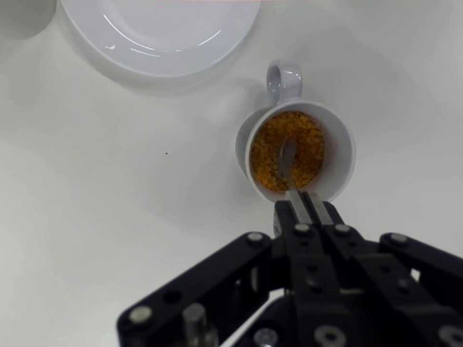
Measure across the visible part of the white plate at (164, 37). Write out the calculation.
Real size ≈ 15.0 cm
Edge pixels: (82, 38), (242, 38)
Apparent size = 242 − 82 = 160 px
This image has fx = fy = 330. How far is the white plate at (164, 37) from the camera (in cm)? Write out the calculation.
Depth = focal length × real size ÷ apparent size = 330 × 15.0 ÷ 160 = 30.9 cm
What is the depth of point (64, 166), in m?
0.337
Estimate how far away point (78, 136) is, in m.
0.334
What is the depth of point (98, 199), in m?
0.346
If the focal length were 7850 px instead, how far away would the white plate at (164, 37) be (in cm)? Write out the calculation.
Depth = focal length × real size ÷ apparent size = 7850 × 15.0 ÷ 160 = 735.9 cm
